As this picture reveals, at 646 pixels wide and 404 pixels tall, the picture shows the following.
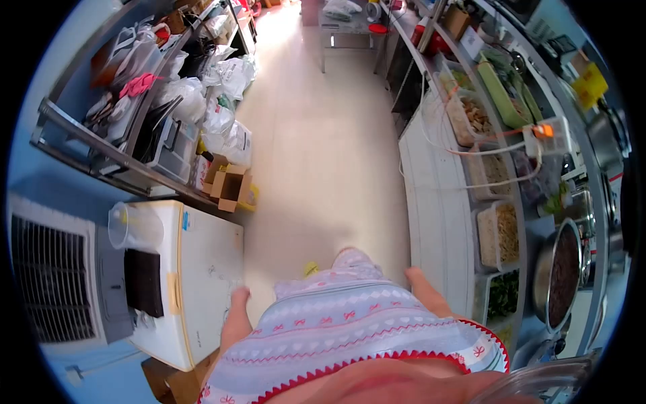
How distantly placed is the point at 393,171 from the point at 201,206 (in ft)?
4.609

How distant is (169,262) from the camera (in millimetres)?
646

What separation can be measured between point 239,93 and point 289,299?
1.296 m

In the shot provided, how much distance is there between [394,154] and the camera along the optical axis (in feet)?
5.104

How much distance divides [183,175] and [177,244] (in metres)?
0.384

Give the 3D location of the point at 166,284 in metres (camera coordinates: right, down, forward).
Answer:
(-0.622, 0.322, 0.614)

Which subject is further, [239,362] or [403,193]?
[403,193]

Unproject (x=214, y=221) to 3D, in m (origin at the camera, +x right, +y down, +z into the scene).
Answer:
(-0.585, 0.094, 1.018)

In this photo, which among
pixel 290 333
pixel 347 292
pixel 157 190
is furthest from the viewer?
pixel 157 190

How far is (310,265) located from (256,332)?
44.30 inches

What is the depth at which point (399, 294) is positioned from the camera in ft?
0.958

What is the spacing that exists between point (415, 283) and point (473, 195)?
44.5 centimetres

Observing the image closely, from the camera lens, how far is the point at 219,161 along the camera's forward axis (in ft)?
4.071

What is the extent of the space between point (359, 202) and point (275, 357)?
1409mm

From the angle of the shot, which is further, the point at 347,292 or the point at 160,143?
the point at 160,143

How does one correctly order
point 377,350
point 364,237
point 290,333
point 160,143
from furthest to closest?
point 364,237 > point 160,143 > point 290,333 > point 377,350

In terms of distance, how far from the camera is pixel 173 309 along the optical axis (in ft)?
1.945

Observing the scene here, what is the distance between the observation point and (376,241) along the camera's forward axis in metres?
1.426

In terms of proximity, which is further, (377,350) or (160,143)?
(160,143)

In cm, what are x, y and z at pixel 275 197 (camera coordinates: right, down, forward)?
(-37.7, -5.6, 167.0)

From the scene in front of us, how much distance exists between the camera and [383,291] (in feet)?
0.985

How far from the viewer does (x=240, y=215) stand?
1.490 metres

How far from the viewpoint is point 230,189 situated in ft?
3.909
